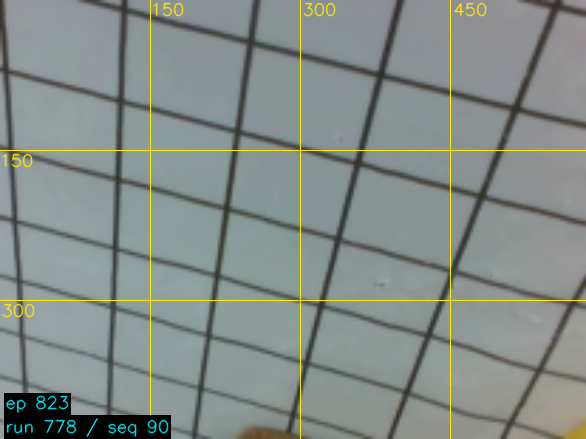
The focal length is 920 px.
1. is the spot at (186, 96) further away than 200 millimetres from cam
Yes.
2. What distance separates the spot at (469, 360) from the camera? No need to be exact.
397 millimetres.
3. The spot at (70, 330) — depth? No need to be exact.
449 millimetres.
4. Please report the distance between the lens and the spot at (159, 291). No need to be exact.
418 millimetres.
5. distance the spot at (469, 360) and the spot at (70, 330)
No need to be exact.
191 millimetres.
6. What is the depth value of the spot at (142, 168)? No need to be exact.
376 millimetres.
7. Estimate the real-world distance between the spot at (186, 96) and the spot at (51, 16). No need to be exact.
58 millimetres.
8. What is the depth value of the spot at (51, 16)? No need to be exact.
342 millimetres.
